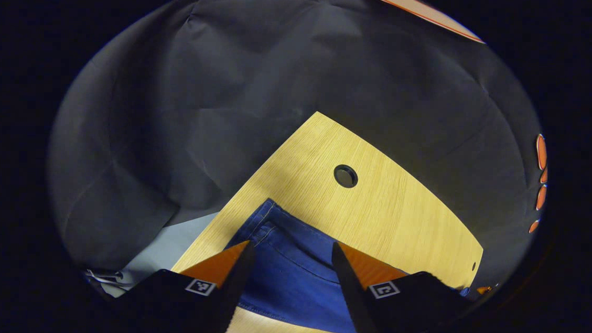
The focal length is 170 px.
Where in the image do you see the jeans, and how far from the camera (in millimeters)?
[291, 266], 167 millimeters

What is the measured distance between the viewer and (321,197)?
0.772ft

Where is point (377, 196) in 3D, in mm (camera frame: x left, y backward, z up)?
(-141, -262, -58)

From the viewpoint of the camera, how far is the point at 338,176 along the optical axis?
265 mm

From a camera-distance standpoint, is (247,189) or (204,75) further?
(204,75)

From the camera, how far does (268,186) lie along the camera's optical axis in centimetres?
22.5

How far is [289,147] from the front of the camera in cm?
27.5

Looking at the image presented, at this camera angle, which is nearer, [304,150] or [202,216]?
[304,150]

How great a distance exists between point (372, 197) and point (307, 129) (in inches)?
7.26

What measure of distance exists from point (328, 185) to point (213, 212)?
81.3 cm

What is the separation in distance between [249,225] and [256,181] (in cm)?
6.9

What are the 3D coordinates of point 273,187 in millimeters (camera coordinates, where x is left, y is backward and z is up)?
(31, -226, -32)

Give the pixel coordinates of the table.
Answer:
(379, 214)

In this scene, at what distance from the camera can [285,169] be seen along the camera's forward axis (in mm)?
249

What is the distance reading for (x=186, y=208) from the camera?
28.25 inches

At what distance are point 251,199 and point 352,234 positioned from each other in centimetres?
15.3

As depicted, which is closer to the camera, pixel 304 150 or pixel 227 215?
pixel 227 215

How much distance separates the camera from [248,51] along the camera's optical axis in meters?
0.264

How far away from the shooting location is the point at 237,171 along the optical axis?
1.957 ft
